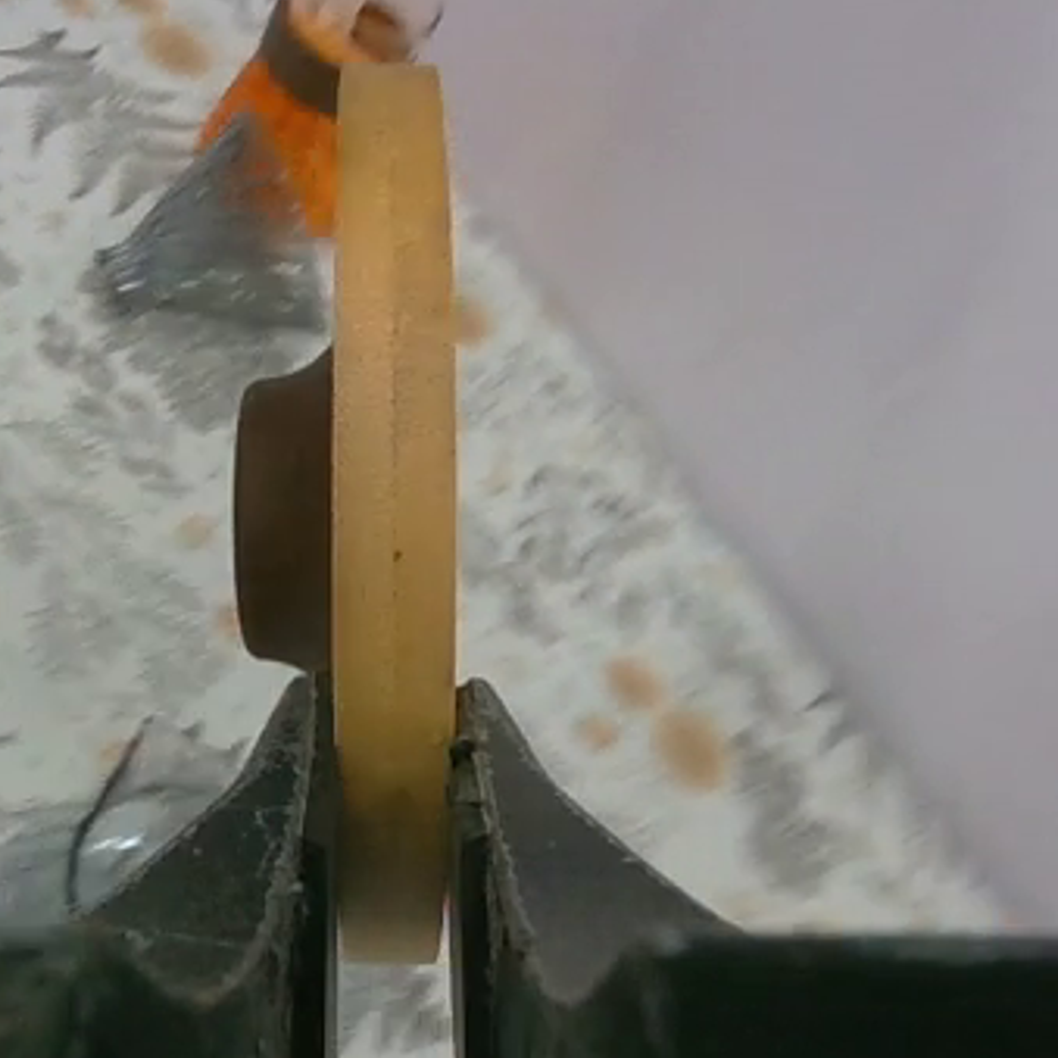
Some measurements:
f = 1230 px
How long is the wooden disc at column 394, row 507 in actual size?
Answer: around 9.8 cm
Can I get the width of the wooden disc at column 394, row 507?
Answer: around 1.2 cm
